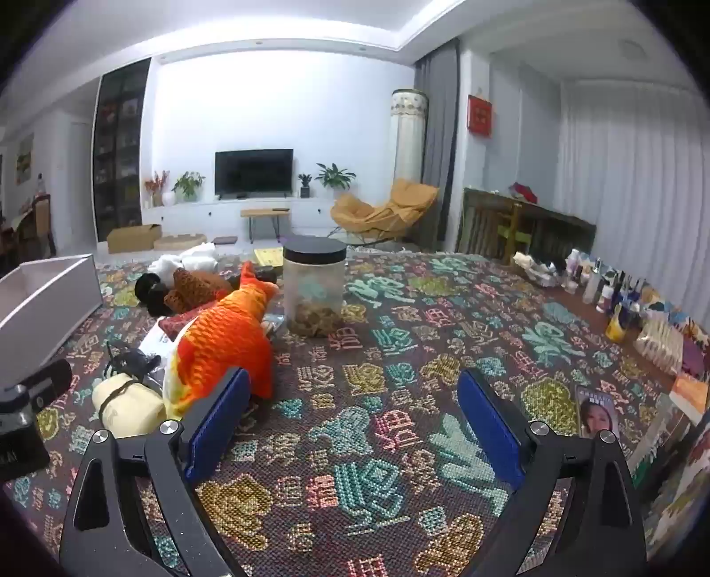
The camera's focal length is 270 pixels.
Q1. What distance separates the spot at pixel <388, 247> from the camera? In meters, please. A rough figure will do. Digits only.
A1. 2.5

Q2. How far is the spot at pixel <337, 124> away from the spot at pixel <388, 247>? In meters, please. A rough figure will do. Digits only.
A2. 1.5

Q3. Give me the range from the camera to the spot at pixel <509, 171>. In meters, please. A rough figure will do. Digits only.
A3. 2.4

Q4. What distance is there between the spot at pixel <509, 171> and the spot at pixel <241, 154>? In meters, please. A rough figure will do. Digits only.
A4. 2.9

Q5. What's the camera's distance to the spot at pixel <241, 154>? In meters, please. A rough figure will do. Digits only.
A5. 2.5

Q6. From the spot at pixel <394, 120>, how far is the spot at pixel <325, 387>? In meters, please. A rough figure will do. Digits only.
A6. 3.0

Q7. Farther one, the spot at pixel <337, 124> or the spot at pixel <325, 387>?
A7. spot at pixel <337, 124>

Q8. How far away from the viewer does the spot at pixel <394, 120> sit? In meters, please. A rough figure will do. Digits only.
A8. 2.5

